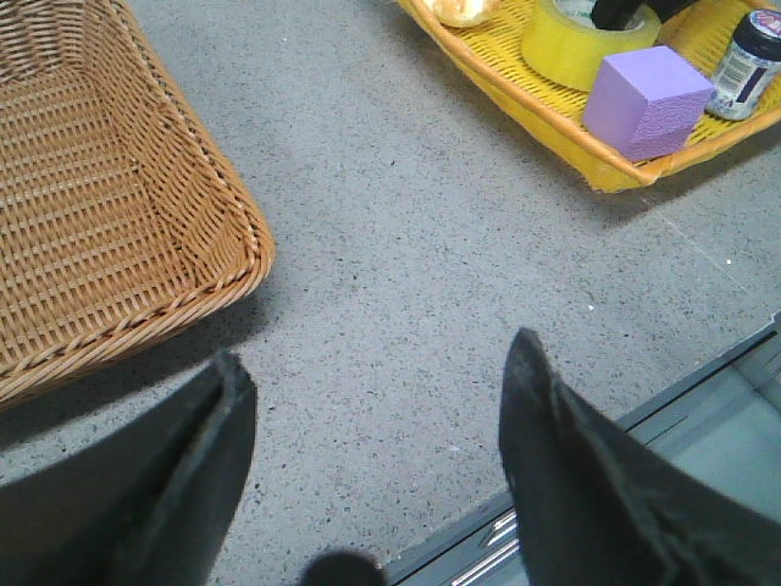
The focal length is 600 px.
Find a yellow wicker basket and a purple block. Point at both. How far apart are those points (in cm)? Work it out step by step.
Yellow wicker basket: pixel (549, 109), depth ~ 41.1 cm
Purple block: pixel (649, 98), depth ~ 42.3 cm
Offset across the image ~ 7.3 cm
Depth offset = 42.3 - 41.1 = 1.2 cm
Distance = sqrt(offset across the image**2 + depth offset**2) = sqrt(7.3**2 + 1.2**2) = 7.4 cm
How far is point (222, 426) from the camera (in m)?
0.09
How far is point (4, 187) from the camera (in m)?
0.40
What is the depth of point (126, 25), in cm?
43.1
